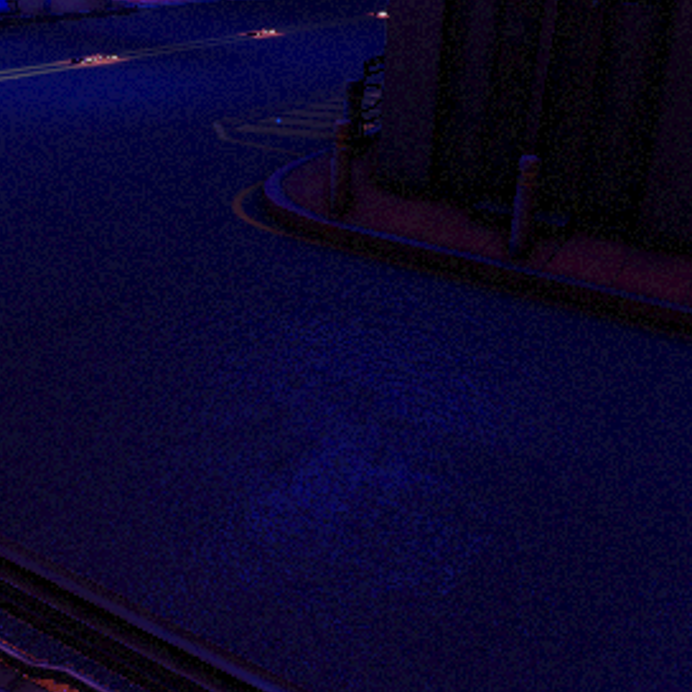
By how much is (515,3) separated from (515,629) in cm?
655

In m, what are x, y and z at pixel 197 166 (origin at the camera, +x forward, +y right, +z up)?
(11.15, -2.03, 2.52)

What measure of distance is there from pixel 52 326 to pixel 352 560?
143 inches

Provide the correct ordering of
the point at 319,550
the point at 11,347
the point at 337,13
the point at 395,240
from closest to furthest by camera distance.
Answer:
the point at 319,550, the point at 11,347, the point at 395,240, the point at 337,13

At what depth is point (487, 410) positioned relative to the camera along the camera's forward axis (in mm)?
6221

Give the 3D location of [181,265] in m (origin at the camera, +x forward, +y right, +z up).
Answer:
(8.29, -1.62, 0.85)

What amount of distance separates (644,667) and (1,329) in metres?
5.44

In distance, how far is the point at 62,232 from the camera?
891cm

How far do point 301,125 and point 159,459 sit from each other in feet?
29.3

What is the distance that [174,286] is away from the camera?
25.8 feet

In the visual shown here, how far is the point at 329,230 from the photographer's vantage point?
895 cm

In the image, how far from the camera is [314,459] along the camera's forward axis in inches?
223

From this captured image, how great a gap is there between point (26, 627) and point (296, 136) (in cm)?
961

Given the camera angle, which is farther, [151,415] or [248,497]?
[151,415]

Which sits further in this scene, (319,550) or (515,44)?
(515,44)

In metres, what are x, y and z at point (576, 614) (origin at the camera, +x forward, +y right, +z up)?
(4.58, 1.25, -1.40)

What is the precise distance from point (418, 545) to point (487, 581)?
1.48 feet

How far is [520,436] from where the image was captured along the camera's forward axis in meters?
5.96

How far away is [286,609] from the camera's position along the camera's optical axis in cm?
459

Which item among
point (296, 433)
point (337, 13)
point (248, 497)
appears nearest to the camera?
point (248, 497)

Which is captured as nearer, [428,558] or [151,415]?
[428,558]

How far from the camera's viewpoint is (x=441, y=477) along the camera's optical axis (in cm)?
554

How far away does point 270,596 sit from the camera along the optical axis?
466cm
